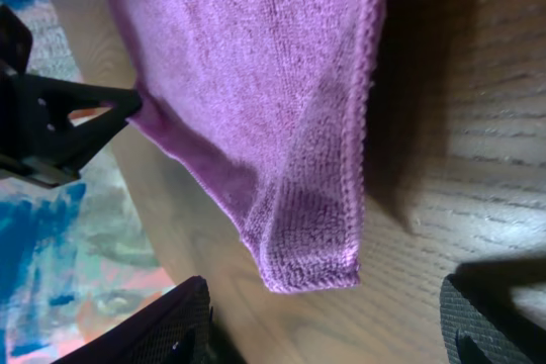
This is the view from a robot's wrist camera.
From where the picture was taken, the cloth at (255, 66) is about 5.1 inches away.
Lining the jaws up with the cloth at (255, 66) requires a translation of 1.0 inches to the left and 2.3 inches up.
